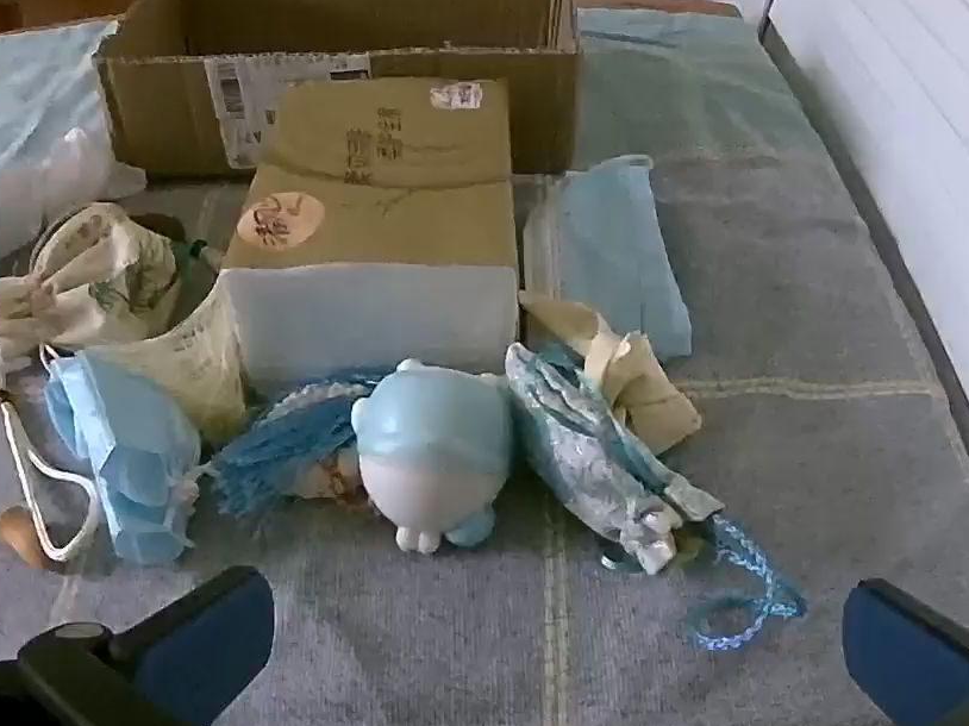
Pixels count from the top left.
the kraft-wrapped package vs the open cardboard box farther = open cardboard box
object width the rounded blue-and-white toy (meters) = 0.046
depth reading for the bed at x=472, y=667 (meters) = 0.238
